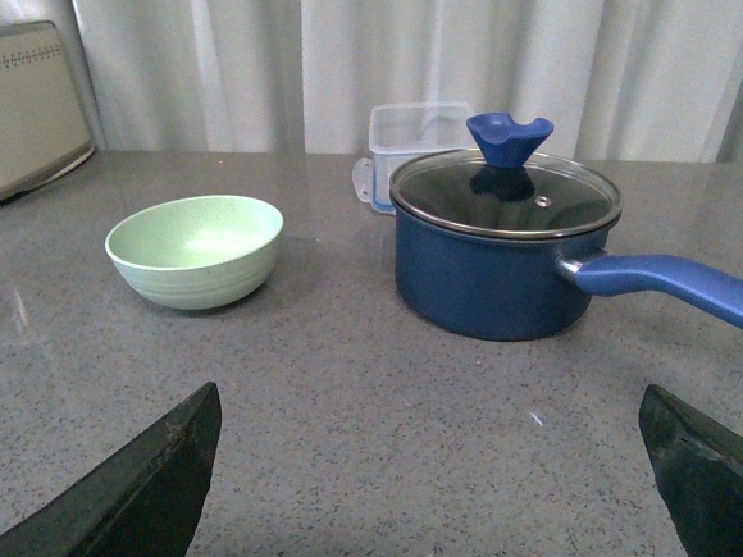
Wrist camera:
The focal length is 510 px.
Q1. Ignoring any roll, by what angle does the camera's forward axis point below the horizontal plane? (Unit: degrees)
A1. 31 deg

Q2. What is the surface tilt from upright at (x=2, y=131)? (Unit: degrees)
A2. 1 deg

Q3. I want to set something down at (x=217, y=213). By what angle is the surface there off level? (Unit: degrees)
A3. 71 deg

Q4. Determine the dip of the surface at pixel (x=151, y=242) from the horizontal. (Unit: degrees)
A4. 65 deg

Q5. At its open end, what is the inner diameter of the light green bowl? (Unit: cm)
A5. 12 centimetres

